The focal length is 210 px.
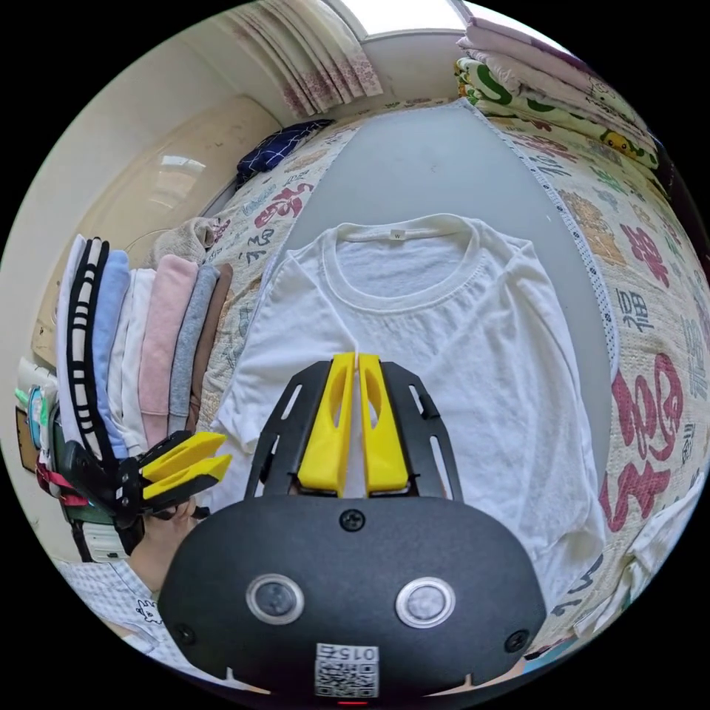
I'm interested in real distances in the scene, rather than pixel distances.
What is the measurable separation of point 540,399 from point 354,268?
29.1 centimetres

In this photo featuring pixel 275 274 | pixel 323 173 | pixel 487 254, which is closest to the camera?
pixel 487 254

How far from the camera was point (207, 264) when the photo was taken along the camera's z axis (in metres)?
0.424

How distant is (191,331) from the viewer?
1.260ft

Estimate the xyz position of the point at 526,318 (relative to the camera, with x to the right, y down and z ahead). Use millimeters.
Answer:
(180, -44, 176)

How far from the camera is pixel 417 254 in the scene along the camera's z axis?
26.3 centimetres

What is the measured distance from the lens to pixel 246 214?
0.613 metres

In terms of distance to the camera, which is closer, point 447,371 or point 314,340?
point 447,371

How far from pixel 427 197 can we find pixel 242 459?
0.530 metres

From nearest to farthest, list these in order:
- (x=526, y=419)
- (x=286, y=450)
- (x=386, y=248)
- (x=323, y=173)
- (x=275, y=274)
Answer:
(x=286, y=450) → (x=526, y=419) → (x=386, y=248) → (x=275, y=274) → (x=323, y=173)

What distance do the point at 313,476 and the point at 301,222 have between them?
509 mm

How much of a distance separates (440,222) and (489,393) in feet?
0.783

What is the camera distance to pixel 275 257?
41.0cm

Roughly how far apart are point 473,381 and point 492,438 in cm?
5.9

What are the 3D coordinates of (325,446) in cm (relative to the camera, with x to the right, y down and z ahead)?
(-1.1, 3.0, 7.0)

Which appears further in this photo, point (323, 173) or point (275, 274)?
point (323, 173)

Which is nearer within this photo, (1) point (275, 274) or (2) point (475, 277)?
(2) point (475, 277)

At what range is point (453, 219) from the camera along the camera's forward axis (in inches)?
9.17

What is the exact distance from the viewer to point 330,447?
70 mm

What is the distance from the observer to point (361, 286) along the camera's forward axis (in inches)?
11.06

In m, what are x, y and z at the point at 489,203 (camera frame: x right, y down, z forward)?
(0.221, -0.257, 0.245)

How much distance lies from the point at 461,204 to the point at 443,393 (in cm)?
30.9

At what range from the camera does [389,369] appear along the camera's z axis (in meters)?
0.103
